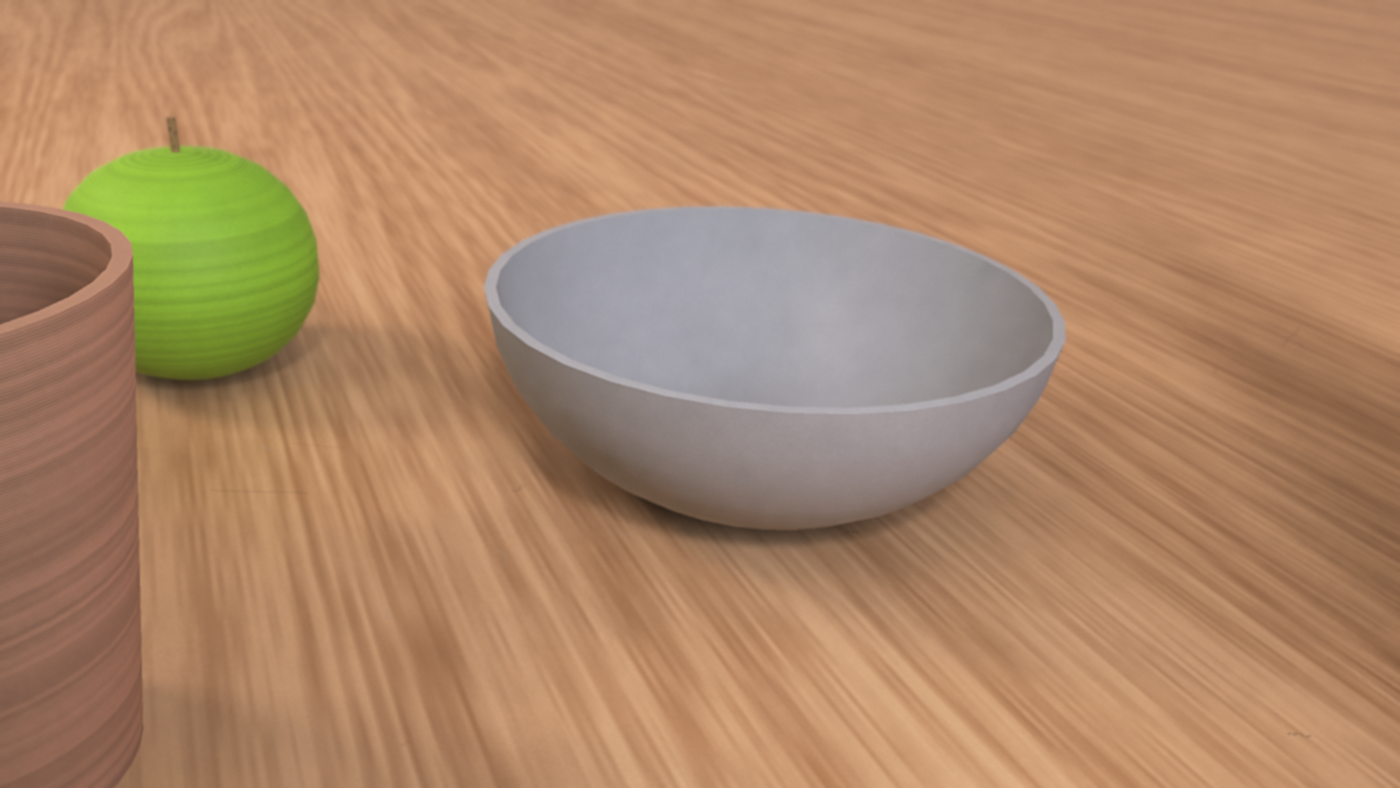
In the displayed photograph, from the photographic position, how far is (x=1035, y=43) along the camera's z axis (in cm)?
120.4

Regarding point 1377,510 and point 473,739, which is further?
point 1377,510

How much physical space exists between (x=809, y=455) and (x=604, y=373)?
0.159ft

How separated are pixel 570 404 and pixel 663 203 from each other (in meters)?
0.327

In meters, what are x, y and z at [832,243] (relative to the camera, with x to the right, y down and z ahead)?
(0.044, -0.049, 0.373)

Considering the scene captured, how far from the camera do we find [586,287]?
35.2 centimetres

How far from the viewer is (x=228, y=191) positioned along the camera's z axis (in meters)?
0.329

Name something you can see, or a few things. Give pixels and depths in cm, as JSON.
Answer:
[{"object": "bowl", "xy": [770, 345], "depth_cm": 37.2}]

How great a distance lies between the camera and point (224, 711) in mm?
225

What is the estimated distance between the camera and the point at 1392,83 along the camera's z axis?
1.095m

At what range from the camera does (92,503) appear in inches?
7.00

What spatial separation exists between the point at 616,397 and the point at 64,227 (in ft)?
0.359

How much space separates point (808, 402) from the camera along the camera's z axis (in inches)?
14.09

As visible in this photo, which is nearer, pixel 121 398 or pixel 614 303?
pixel 121 398

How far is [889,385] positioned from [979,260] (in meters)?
0.047

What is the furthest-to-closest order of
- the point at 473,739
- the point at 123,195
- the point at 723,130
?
the point at 723,130
the point at 123,195
the point at 473,739

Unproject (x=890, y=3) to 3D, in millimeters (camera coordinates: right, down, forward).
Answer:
(248, -508, 1476)

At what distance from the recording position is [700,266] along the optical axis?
1.228 ft
